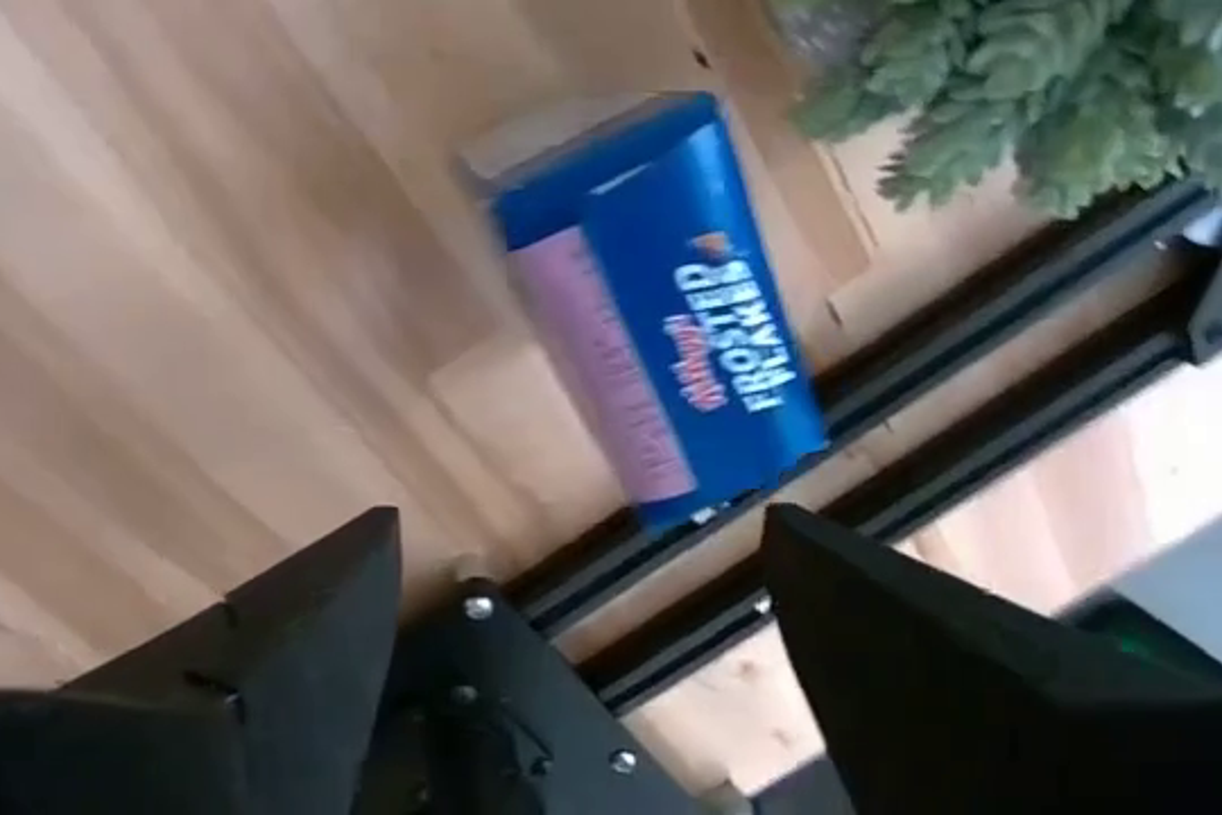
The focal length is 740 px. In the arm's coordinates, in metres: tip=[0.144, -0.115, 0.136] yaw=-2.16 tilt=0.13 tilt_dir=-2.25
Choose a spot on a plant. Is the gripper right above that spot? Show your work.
Plant: at (1073, 87)
Where the gripper would land: (499, 302)
Error right in the image ≈ 0.103 m
Error up in the image ≈ 0.064 m
Image right, in the arm's axes = (cos(yaw), sin(yaw)) = (cos(-2.16), sin(-2.16)) = (-0.556, -0.831)
Image up, in the arm's axes = (-sin(yaw), cos(yaw)) = (0.831, -0.556)
Move = error right × image right + error up × image up = 0.103 × (-0.556, -0.831) + 0.064 × (0.831, -0.556) = (-0.004, -0.121) m
Target = tip + move = (0.144, -0.115) + (-0.004, -0.121) = (0.140, -0.236) m
Distance to move = √((-0.004)² + (-0.121)²) = 0.121 m
Lined up (within 0.02 m)? 0.121 ≥ 0.02, so no
